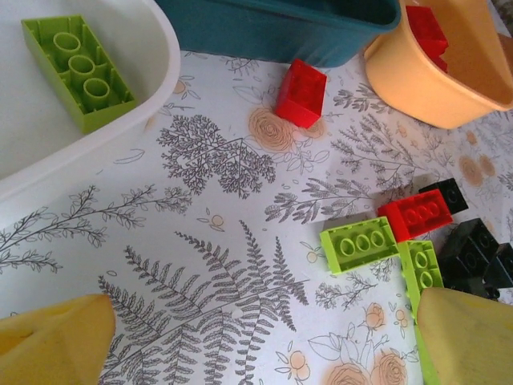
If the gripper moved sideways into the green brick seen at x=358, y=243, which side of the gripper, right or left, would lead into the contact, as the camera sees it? Right.
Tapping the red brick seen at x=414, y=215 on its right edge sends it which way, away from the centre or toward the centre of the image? Toward the centre.
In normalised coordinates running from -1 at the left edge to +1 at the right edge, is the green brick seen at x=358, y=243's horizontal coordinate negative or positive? Positive.
